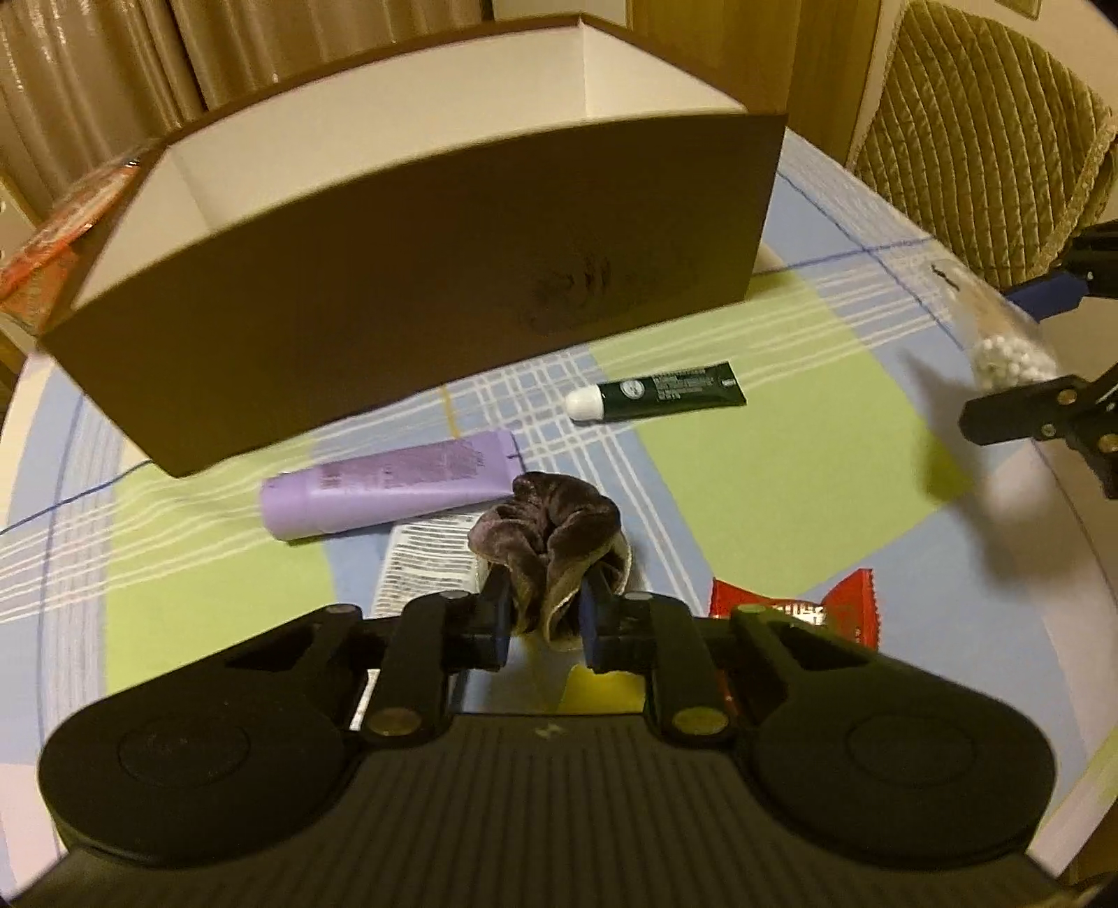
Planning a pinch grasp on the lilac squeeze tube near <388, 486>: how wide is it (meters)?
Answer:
0.028 meters
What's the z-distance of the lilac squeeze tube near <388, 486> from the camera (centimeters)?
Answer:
19.7 centimeters
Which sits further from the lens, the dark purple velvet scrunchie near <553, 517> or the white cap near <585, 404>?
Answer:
the white cap
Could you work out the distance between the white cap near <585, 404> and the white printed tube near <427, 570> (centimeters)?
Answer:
9.6 centimeters
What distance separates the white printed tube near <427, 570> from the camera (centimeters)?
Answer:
18.9 centimeters
